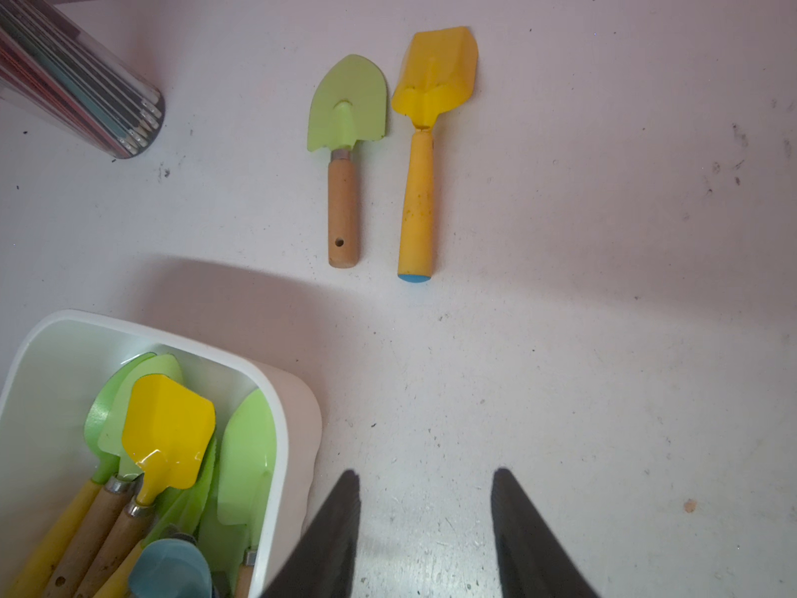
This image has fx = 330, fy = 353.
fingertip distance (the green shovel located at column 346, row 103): 11.2 inches
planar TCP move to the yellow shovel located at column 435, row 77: right: 0.3 inches; up: 4.5 inches
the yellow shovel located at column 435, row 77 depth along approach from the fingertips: 9.1 inches
